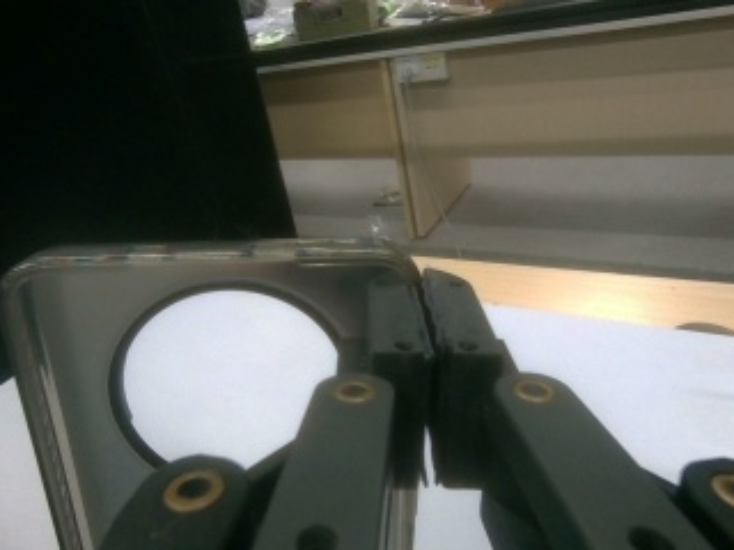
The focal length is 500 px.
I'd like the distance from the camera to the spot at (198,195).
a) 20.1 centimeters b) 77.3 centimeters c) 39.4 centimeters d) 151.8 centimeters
d

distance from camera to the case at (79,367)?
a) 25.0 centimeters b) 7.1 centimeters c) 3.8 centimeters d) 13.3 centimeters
d

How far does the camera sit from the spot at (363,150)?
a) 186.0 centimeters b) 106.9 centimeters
a

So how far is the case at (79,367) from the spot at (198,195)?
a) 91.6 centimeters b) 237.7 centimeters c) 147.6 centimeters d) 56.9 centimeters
c

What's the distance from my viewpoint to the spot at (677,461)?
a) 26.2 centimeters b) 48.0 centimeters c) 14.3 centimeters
a

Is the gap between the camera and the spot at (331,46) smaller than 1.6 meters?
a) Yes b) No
a

